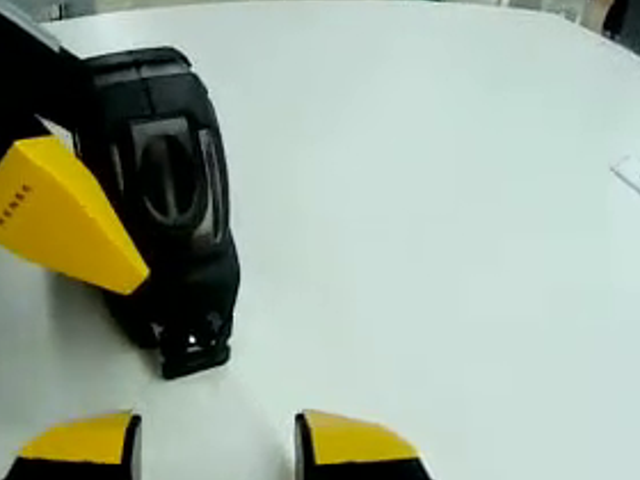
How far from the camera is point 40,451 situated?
77mm

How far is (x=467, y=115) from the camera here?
32.2 centimetres

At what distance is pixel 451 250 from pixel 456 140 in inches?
4.24

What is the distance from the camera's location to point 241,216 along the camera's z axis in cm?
20.4

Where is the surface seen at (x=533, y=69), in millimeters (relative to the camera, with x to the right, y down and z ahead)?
(229, -166, 446)

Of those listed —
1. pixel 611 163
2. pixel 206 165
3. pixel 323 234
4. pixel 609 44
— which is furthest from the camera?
pixel 609 44

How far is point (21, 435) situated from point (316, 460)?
0.086 metres

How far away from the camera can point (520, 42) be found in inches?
20.97

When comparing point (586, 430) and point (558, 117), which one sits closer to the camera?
point (586, 430)

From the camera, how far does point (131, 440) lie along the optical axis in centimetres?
8.9

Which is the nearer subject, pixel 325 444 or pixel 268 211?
pixel 325 444

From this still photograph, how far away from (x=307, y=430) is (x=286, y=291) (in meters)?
0.076

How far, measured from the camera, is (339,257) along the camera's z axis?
0.193m

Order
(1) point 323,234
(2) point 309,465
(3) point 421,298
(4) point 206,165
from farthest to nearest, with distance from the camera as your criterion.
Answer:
(1) point 323,234 → (3) point 421,298 → (4) point 206,165 → (2) point 309,465

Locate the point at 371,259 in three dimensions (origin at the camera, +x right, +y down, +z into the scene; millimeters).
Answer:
(21, 8, 195)

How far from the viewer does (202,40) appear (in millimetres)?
375

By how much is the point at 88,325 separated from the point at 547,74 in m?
0.475

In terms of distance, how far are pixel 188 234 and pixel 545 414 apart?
5.20 inches

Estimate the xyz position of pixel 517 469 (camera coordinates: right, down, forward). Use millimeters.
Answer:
(65, 72, 131)

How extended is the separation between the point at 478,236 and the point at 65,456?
19.0 centimetres

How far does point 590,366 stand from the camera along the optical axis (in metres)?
0.165

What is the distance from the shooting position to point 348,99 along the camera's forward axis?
314 millimetres

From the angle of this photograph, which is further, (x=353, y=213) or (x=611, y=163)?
(x=611, y=163)
